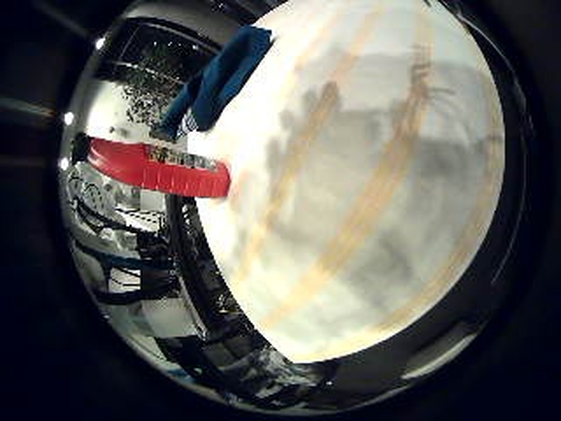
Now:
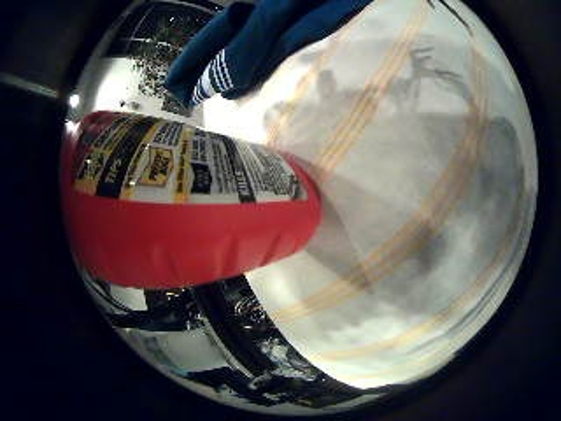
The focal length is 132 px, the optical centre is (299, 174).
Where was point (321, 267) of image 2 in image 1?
[225, 205]
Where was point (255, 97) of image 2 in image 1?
[212, 131]
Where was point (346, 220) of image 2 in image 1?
[230, 179]
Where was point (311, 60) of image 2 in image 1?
[231, 109]
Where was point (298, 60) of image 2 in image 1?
[228, 108]
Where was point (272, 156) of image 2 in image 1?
[206, 159]
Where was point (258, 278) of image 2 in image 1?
[210, 232]
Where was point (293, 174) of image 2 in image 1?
[213, 165]
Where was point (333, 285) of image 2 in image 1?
[228, 213]
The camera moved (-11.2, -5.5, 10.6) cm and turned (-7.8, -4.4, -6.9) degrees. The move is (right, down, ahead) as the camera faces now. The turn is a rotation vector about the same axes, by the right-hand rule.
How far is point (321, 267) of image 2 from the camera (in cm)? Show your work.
Match in image 1: (225, 205)
Lens distortion: too large to triangulate
Estimated depth ≈ 7.8 cm
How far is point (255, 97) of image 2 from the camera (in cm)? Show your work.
Match in image 1: (212, 131)
Lens distortion: too large to triangulate
Estimated depth ≈ 16.9 cm
